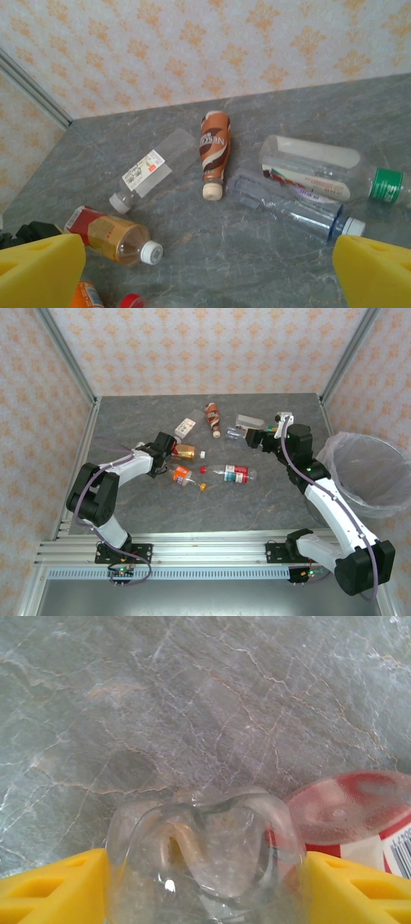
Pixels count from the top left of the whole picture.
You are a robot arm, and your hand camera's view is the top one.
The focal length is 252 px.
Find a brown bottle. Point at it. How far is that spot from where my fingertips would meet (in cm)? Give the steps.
Where the fingertips would meet: at (209, 246), depth ≈ 9.3 cm
Brown bottle: at (215, 150), depth ≈ 43.1 cm
Forward = object depth - fingertip depth = 43.1 - 9.3 = 33.8 cm
Right of the fingertips ≈ 1.2 cm
Down from the fingertips ≈ -3.8 cm
Straight-line distance = √(forward² + right² + down²) = √(33.8² + 1.2² + (-3.8)²) = 34.0 cm
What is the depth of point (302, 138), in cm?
44.0
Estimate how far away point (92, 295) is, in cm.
34.7
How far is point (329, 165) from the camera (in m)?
0.33
